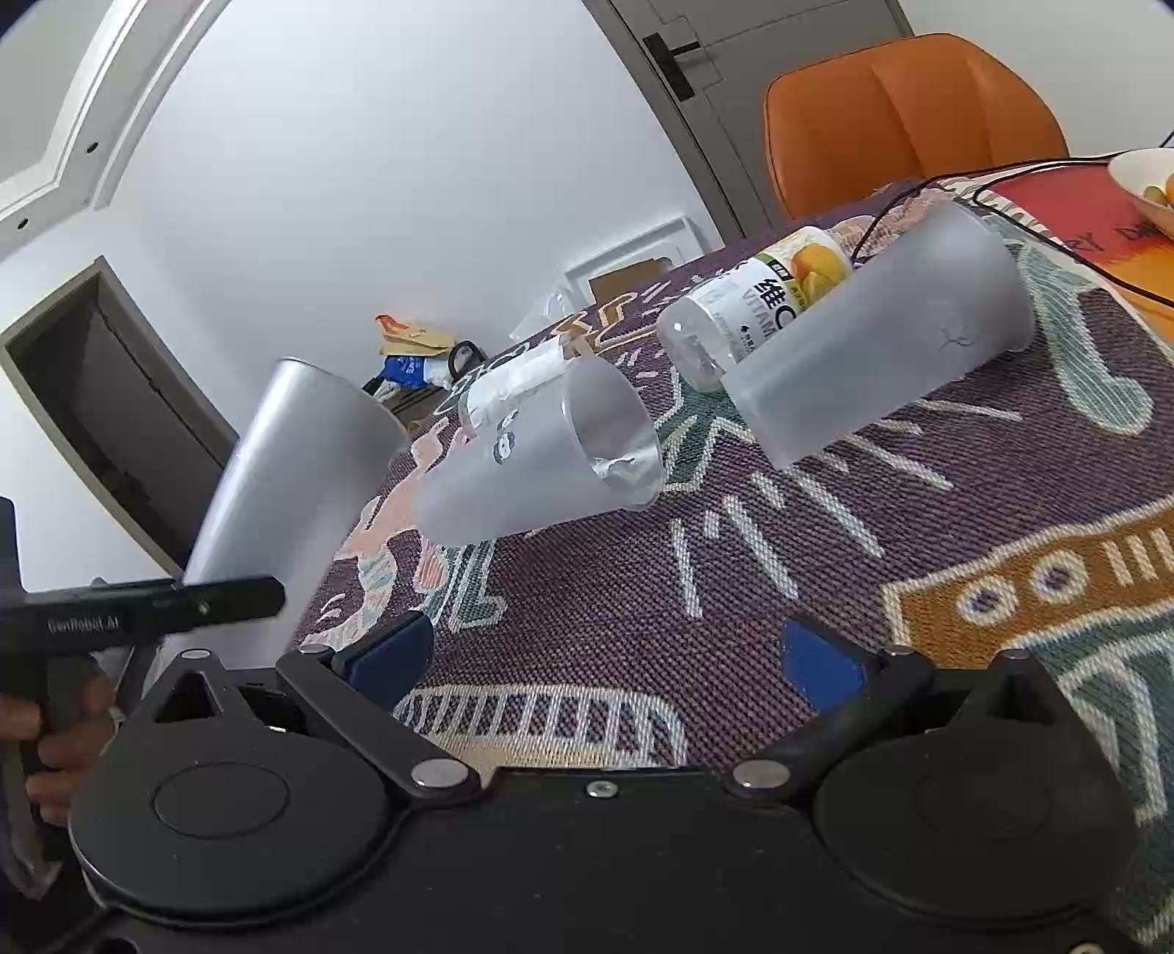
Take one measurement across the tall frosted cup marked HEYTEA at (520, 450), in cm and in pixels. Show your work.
Actual span: about 14.2 cm
Endpoints: (432, 468), (652, 424)
Span in pixels = sqrt((652 - 432)^2 + (468 - 424)^2) = 224 px
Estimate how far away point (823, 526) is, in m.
0.224
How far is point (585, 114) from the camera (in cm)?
142.0
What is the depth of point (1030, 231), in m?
0.265
